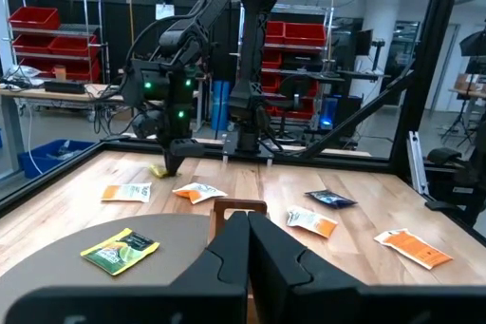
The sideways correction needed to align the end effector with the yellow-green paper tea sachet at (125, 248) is 13.3 cm to the left.
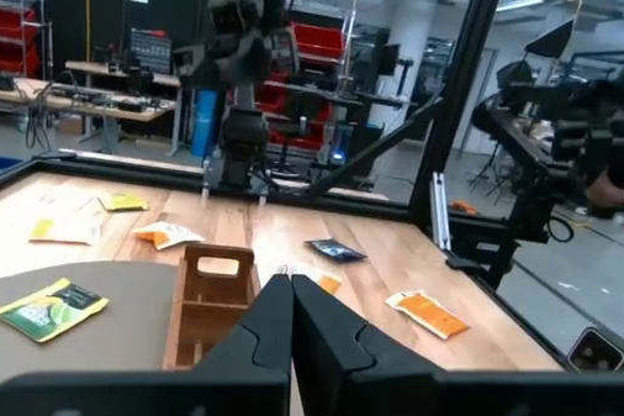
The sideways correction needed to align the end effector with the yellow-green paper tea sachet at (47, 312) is 20.0 cm to the left.
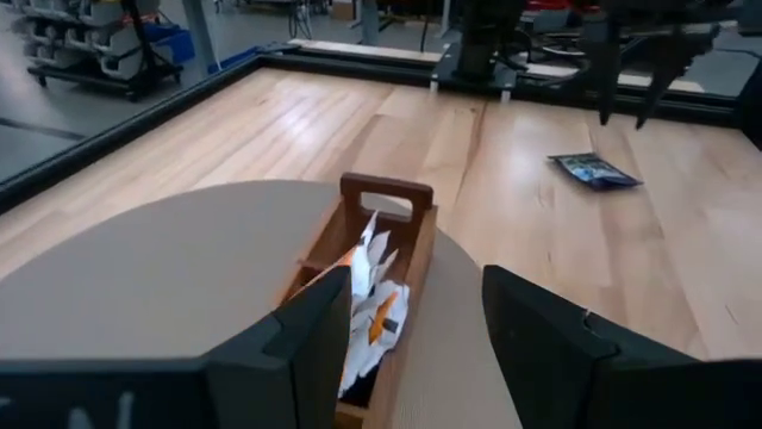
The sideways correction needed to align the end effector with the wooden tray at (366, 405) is 1.8 cm to the left.
